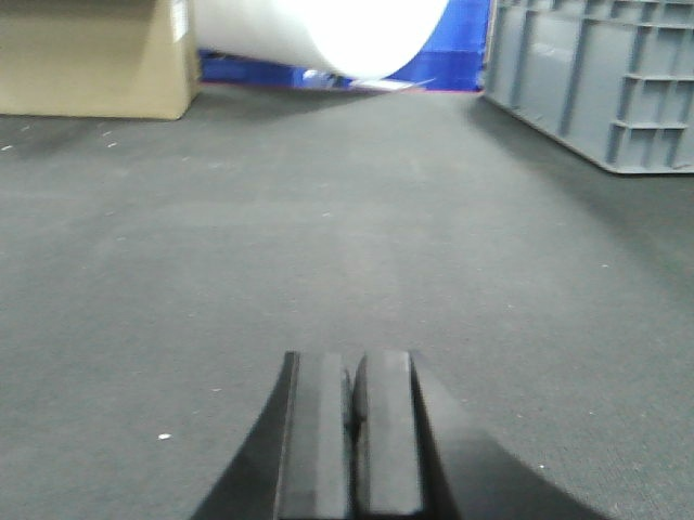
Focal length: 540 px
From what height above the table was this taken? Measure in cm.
25.1 cm
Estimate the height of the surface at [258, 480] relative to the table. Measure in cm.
19.0 cm
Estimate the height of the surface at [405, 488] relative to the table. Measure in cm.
18.8 cm
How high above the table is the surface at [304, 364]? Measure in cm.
18.5 cm
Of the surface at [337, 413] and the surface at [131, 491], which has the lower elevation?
the surface at [131, 491]
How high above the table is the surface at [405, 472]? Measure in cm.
18.8 cm
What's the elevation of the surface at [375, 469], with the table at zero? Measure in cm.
18.8 cm
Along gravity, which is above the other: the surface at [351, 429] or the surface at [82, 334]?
the surface at [351, 429]
